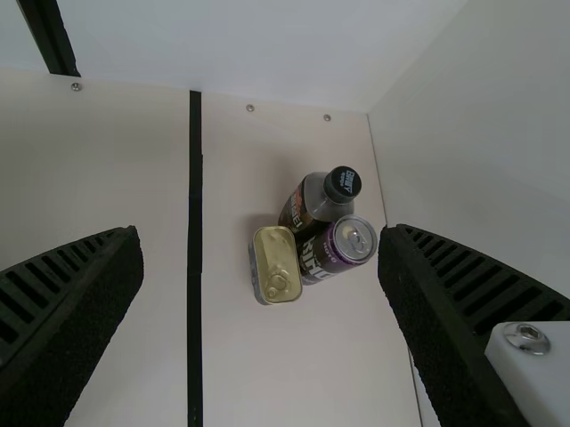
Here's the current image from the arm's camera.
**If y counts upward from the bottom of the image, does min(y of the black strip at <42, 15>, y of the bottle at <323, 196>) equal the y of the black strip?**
no

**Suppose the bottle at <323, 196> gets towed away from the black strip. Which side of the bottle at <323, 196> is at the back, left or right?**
left

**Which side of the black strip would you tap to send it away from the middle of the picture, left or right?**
right

